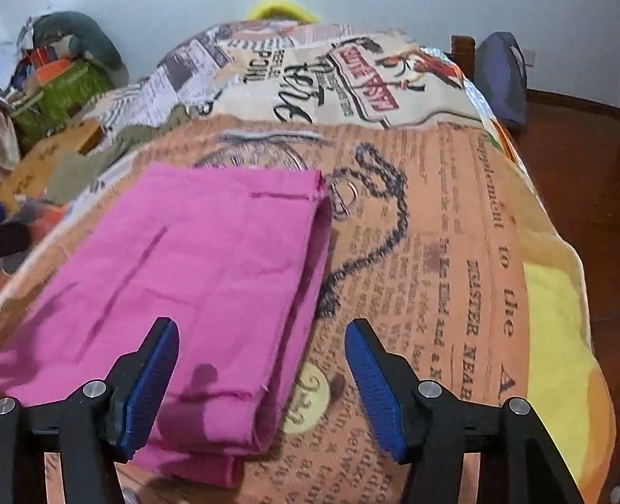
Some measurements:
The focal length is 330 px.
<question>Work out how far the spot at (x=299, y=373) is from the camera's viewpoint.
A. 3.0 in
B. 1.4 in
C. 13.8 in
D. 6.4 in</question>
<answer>D</answer>
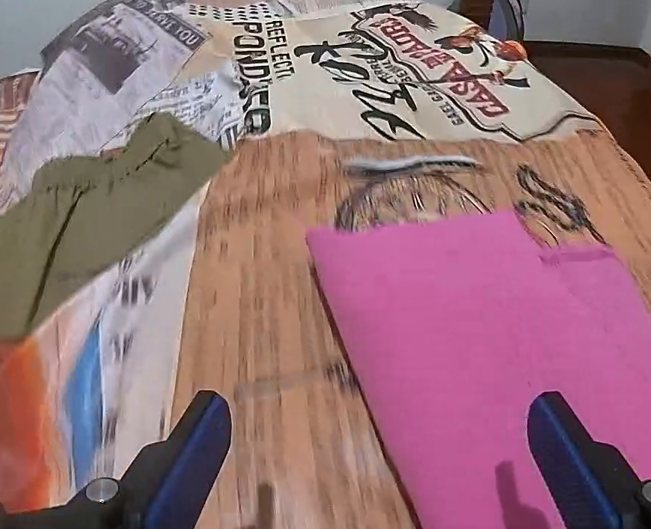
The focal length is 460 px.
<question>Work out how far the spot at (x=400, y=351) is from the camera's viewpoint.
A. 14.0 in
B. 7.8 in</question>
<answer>B</answer>
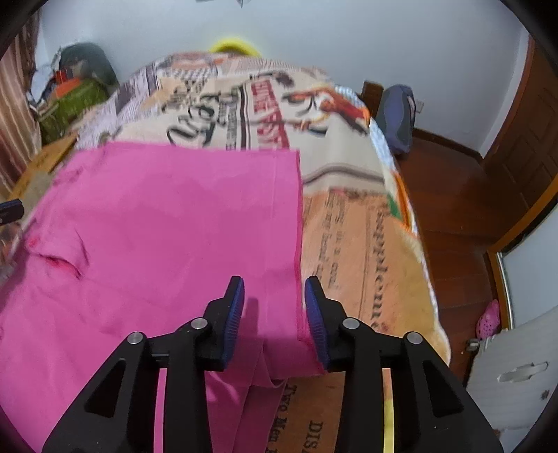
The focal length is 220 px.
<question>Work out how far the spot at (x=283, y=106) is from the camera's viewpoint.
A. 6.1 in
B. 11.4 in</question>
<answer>B</answer>
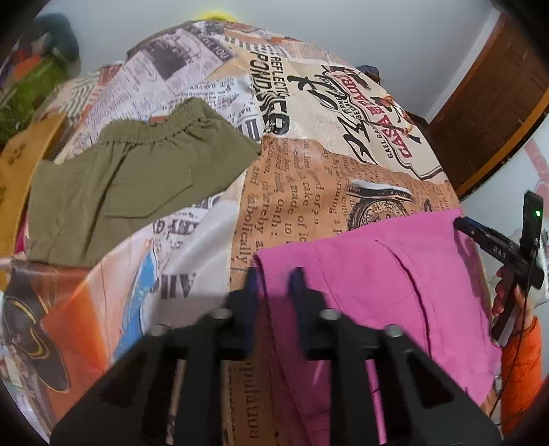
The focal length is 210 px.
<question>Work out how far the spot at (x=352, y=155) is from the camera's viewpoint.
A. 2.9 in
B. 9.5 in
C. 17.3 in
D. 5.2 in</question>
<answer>B</answer>
